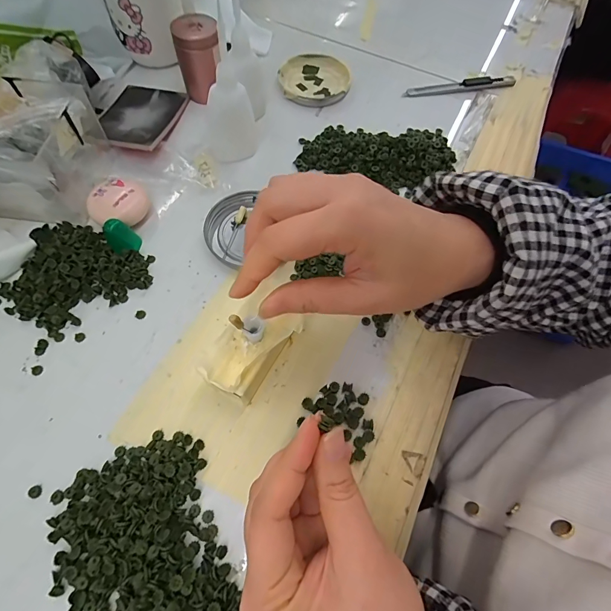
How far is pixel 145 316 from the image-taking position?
0.911ft

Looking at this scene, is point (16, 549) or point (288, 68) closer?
point (16, 549)

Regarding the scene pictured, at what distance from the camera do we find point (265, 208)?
0.19m

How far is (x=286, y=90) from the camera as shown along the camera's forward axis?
0.39 metres

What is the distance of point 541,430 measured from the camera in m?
0.28

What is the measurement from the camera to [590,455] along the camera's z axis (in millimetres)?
209

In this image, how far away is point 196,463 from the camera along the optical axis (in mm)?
231

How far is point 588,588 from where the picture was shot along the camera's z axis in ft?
0.56

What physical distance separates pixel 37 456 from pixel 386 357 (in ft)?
0.81

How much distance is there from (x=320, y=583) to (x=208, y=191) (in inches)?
11.60

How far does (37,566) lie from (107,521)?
0.143 ft

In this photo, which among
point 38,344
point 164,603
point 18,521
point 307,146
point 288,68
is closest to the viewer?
point 164,603

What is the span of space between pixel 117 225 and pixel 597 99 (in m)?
1.33

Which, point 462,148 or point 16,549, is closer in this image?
point 16,549

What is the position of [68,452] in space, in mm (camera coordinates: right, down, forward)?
(-155, 96, 235)

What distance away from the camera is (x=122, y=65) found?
398 mm

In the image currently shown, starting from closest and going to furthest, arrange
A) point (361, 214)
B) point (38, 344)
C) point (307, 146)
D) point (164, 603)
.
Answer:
1. point (361, 214)
2. point (164, 603)
3. point (38, 344)
4. point (307, 146)

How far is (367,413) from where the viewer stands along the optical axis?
9.93 inches

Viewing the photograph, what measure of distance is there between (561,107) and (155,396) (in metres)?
1.34

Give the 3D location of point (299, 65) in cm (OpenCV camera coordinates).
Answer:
(-0.7, -27.7, 41.4)

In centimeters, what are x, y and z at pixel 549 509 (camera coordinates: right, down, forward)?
(14.3, 12.0, 21.0)

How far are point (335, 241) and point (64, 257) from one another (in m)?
0.23

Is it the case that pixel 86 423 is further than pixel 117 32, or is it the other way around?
pixel 117 32
